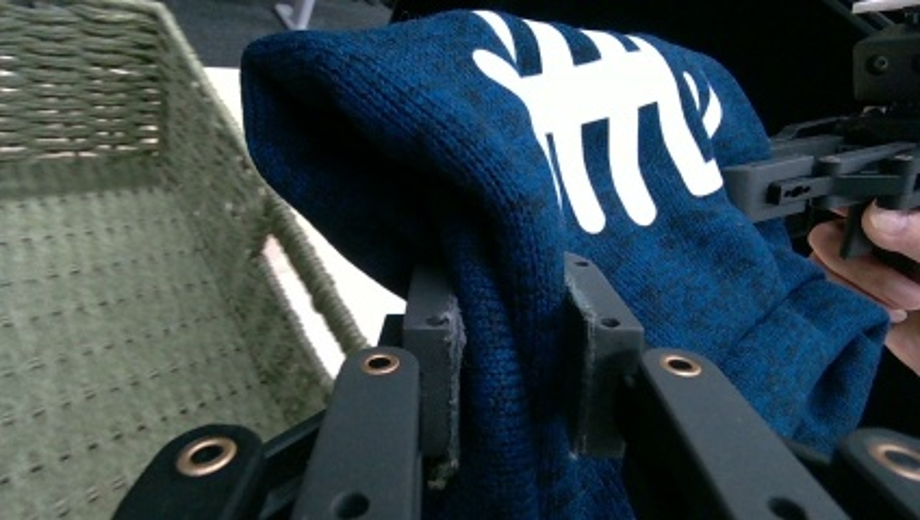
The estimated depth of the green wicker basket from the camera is 27.2 centimeters.
